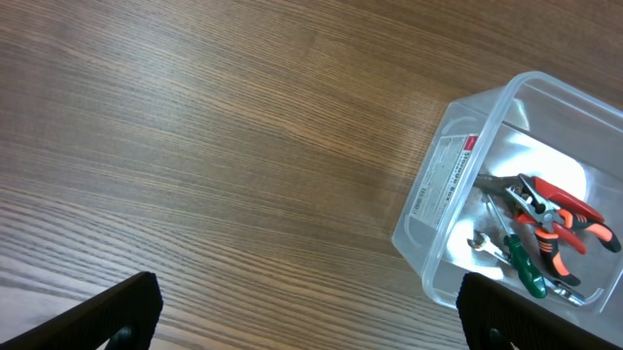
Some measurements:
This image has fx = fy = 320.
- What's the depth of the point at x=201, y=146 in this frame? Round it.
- 0.29 meters
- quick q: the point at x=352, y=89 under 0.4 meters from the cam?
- yes
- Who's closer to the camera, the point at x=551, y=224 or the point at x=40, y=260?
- the point at x=40, y=260
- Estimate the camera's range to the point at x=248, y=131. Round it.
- 0.30 meters
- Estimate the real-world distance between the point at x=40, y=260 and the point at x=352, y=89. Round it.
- 0.33 meters
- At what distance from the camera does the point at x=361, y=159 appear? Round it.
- 0.32 meters
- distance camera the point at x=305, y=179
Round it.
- 0.31 meters
